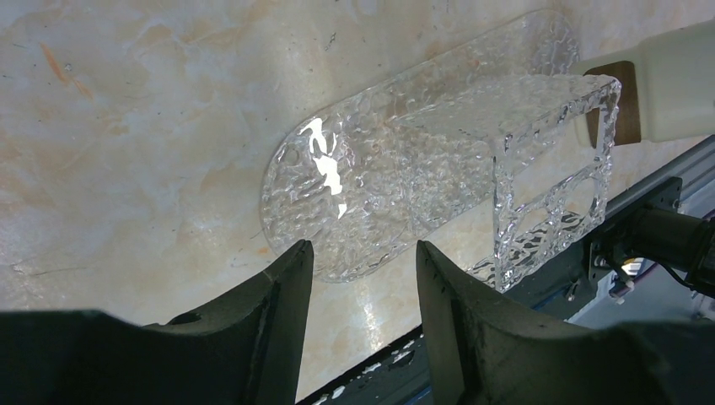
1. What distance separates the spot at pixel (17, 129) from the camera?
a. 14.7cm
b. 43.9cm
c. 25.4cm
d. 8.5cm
a. 14.7cm
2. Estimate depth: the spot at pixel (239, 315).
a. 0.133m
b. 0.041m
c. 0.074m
c. 0.074m
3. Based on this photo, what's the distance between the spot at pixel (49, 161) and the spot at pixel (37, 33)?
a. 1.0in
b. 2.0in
b. 2.0in
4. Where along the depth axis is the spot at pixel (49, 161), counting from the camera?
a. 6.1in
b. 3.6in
a. 6.1in
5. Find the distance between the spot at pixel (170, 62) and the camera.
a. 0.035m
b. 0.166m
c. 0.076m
b. 0.166m
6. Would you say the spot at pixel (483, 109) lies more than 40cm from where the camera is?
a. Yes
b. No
b. No
